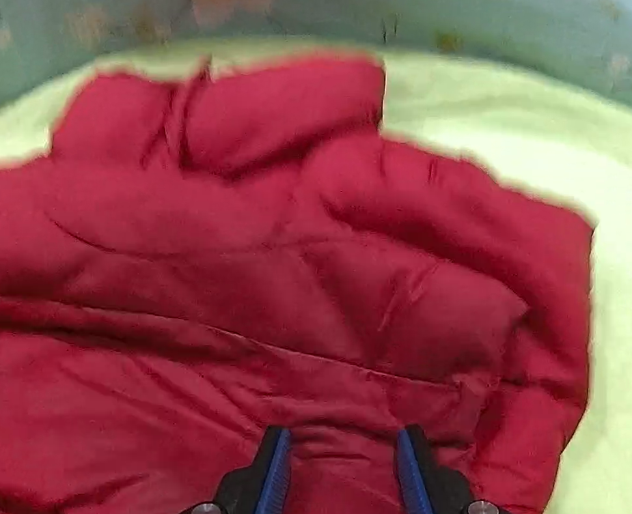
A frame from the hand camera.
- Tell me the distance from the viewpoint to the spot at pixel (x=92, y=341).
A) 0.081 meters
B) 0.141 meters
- B
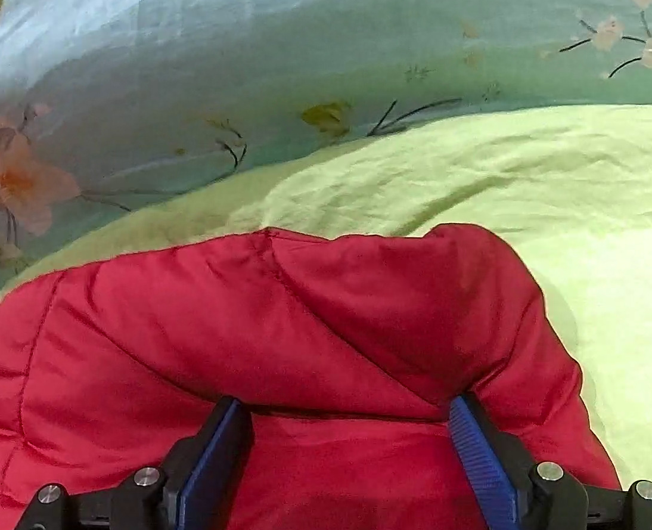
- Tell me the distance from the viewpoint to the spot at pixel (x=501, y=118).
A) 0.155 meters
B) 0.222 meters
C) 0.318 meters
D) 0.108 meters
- A
